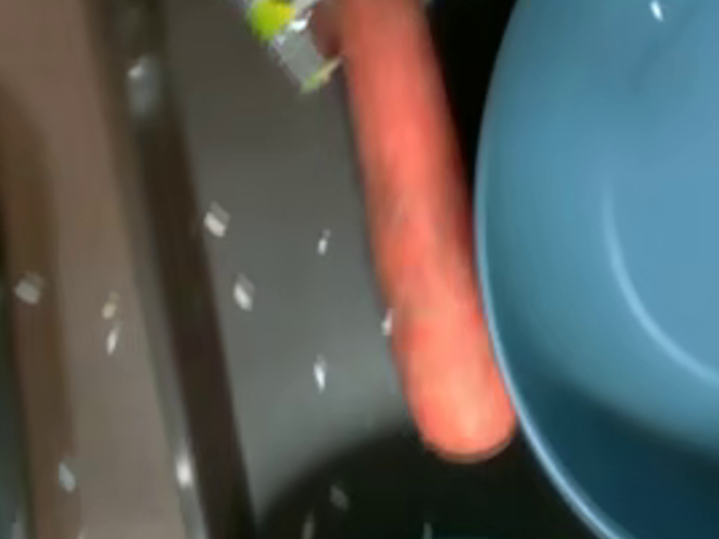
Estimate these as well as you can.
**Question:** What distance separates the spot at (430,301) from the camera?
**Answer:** Approximately 7.5 in.

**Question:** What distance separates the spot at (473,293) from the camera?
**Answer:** Approximately 7.5 in.

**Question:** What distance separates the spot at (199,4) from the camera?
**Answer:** Approximately 8.1 in.

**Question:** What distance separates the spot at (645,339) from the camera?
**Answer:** Approximately 8.9 in.

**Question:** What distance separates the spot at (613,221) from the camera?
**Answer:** Approximately 8.6 in.

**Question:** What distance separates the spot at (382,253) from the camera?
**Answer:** Approximately 7.7 in.

